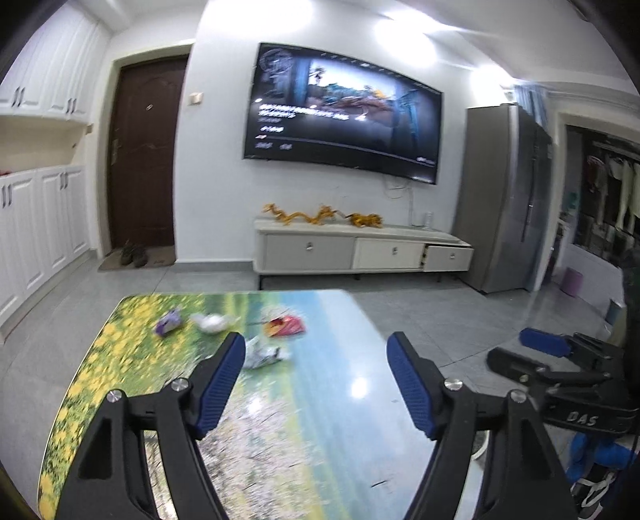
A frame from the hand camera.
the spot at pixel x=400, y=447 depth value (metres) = 0.240
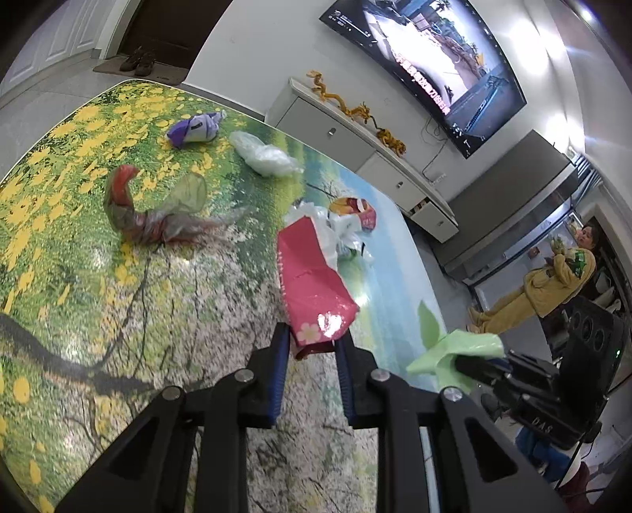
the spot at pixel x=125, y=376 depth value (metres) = 0.090
